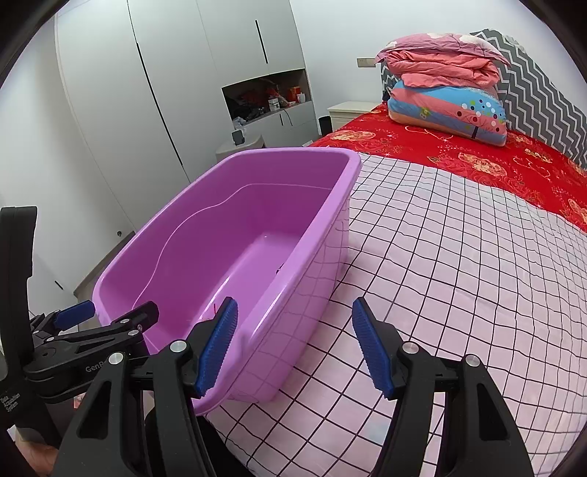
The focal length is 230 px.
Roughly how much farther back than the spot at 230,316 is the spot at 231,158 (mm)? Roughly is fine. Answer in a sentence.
The spot at 231,158 is 267 mm farther back.
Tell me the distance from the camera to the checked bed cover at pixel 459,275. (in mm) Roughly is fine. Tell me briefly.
Approximately 317 mm.
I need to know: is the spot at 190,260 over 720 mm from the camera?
no
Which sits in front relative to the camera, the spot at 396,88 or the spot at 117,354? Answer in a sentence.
The spot at 117,354 is nearer the lens.
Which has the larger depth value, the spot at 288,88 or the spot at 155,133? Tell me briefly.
The spot at 288,88.
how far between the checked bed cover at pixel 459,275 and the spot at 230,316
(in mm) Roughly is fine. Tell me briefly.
About 382 mm, straight-line.
